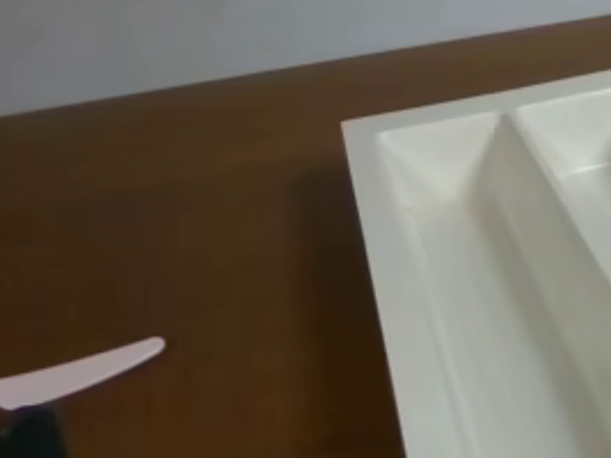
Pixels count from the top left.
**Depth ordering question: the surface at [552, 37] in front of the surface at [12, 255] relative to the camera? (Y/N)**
N

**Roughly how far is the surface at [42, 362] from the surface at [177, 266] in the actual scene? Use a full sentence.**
Measured point to point, the surface at [42, 362] and the surface at [177, 266] are 0.083 m apart.

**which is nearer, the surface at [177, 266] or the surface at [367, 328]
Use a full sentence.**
Looking at the surface at [177, 266] and the surface at [367, 328], the camera sits closer to the surface at [367, 328].

